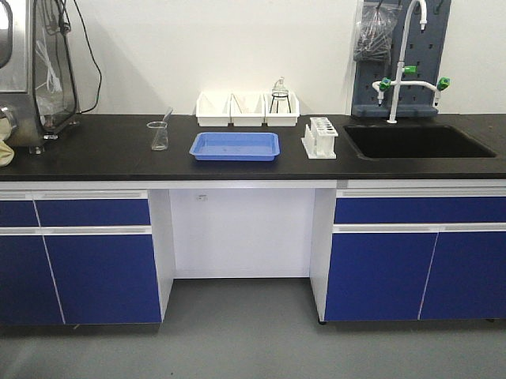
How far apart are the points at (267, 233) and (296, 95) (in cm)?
69.1
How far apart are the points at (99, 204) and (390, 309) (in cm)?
123.1
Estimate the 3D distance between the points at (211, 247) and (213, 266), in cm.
11.9
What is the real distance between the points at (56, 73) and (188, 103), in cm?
64.0
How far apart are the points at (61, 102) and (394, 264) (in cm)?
172.2
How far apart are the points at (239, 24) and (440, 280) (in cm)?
141.2
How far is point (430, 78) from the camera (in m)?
1.88
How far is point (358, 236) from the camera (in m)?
1.45
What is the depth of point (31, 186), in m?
1.35
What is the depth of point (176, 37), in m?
1.85
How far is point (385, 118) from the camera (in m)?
1.86
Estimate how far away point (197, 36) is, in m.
1.84
